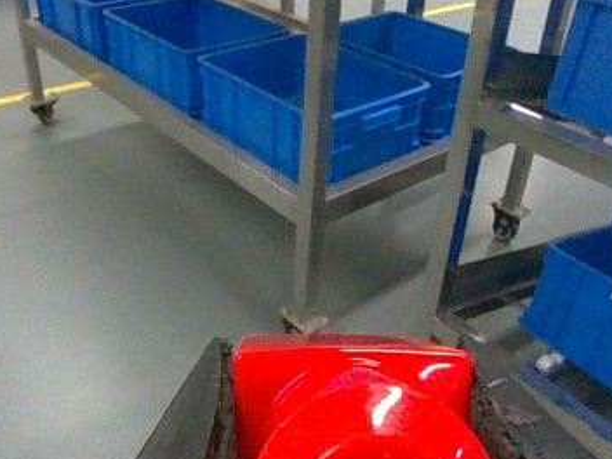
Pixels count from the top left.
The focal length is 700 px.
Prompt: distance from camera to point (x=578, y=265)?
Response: around 116.4 cm

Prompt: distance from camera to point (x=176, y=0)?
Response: around 201.8 cm

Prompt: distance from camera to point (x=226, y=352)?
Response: around 9.0 cm

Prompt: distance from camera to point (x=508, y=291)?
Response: around 143.2 cm

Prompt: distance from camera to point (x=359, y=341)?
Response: around 9.4 cm

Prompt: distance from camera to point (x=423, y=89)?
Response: around 148.3 cm

